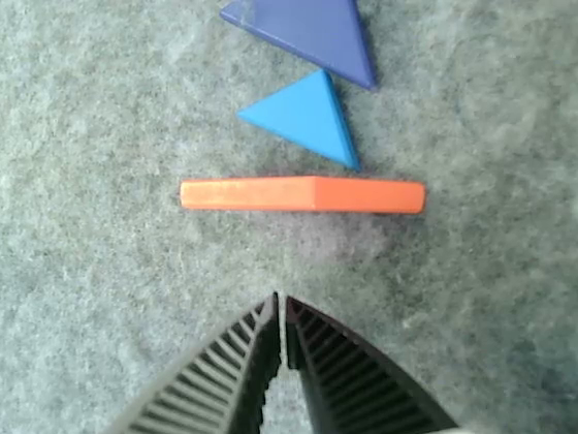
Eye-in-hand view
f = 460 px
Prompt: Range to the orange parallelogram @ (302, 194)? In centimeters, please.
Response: 13.7 cm

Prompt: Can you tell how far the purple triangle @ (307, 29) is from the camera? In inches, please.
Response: 6.5 in

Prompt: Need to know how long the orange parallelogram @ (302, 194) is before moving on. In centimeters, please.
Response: 8.4 cm

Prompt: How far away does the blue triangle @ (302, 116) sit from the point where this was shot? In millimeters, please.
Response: 166 mm

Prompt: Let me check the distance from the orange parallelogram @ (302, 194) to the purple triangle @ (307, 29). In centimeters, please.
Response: 6.9 cm

